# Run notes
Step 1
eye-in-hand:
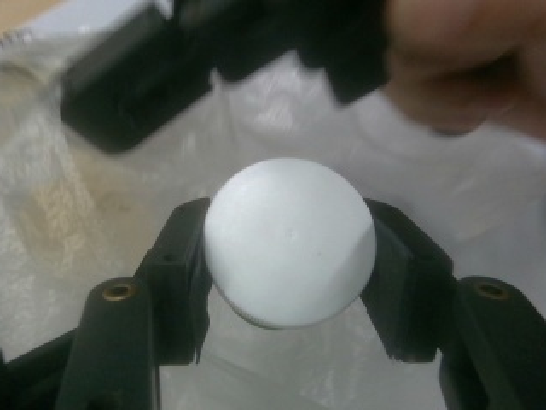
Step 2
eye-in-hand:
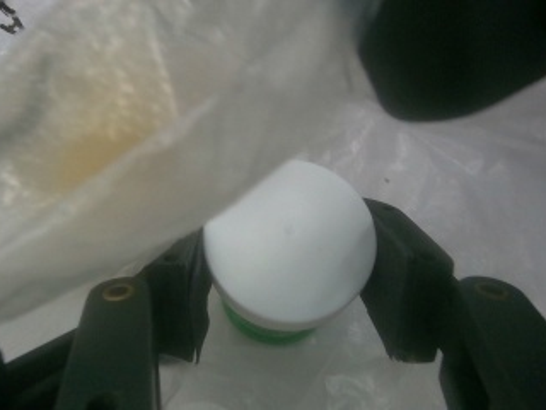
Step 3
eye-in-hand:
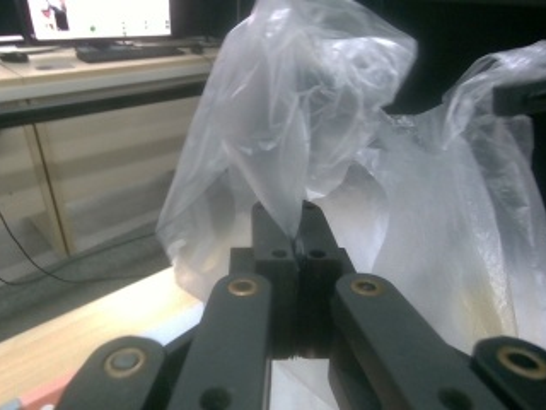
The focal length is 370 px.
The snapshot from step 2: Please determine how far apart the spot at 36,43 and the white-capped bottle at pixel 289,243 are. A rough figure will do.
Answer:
Straight line: 16 cm.
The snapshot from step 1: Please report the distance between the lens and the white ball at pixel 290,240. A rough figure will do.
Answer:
It's 8 cm away.
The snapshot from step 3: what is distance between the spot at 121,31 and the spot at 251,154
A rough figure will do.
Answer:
Roughly 180 cm.
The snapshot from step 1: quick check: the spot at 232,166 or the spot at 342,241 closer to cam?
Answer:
The spot at 342,241 is nearer the lens.
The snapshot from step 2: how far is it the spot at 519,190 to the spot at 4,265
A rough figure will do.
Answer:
Straight line: 20 cm.
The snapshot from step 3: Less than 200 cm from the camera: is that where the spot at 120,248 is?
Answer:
yes
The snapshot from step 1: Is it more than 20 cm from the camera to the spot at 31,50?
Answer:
yes
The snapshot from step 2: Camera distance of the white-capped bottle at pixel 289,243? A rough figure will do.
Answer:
Approximately 8 cm.
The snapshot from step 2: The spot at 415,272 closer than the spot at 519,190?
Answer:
yes
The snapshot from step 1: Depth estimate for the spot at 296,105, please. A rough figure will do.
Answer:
It's 30 cm away.
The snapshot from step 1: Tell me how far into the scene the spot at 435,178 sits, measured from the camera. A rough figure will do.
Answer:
Close to 27 cm.
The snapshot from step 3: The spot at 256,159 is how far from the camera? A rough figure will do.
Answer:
That's 11 cm.
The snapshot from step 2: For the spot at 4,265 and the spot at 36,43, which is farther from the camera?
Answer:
The spot at 36,43 is the farther one.
